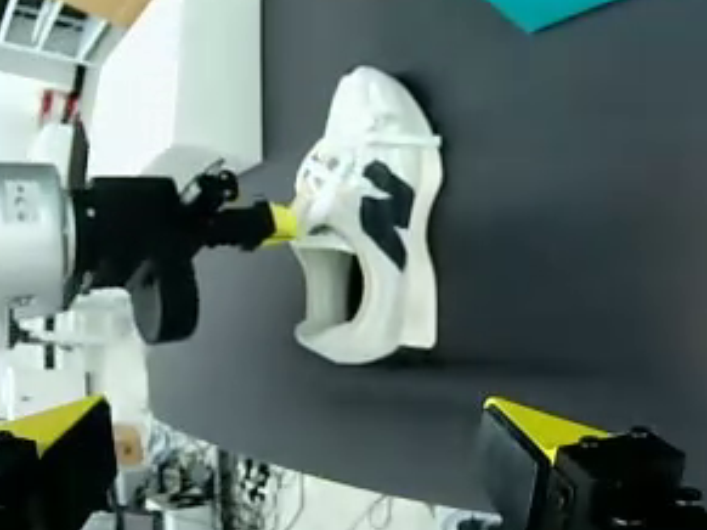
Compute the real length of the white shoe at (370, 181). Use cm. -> The longest side of the white shoe at (370, 181) is approximately 27.4 cm.
